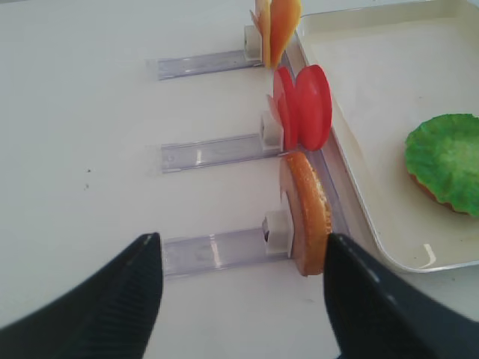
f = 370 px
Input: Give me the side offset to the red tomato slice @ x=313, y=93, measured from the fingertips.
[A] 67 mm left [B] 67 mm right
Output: B
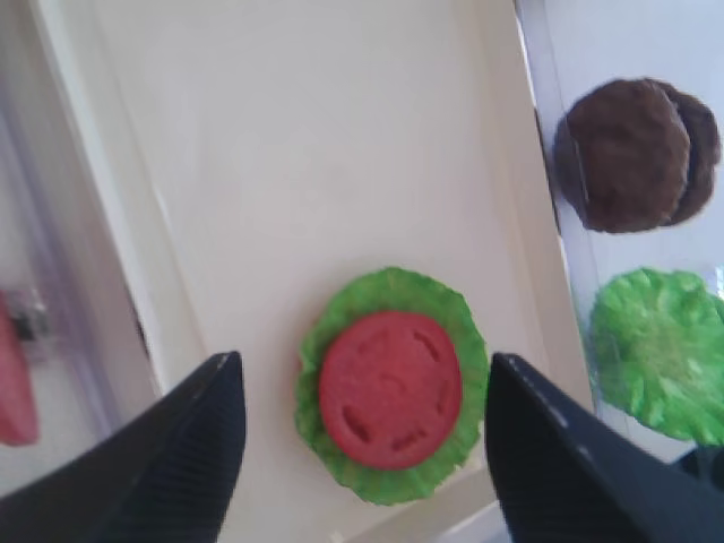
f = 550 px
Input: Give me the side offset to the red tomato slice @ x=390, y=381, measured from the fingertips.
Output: 15 mm right
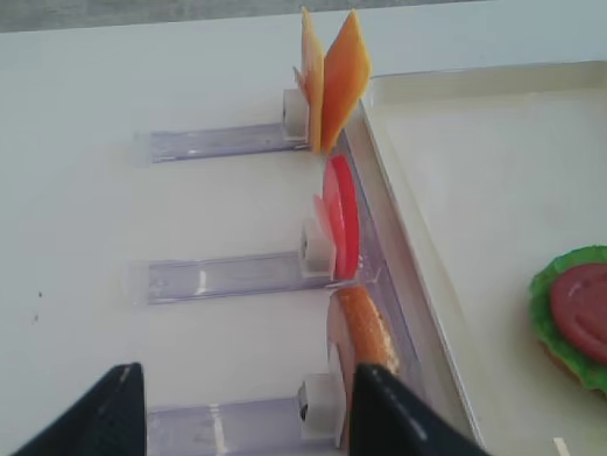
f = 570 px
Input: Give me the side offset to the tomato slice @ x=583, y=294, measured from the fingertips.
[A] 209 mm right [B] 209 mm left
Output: A
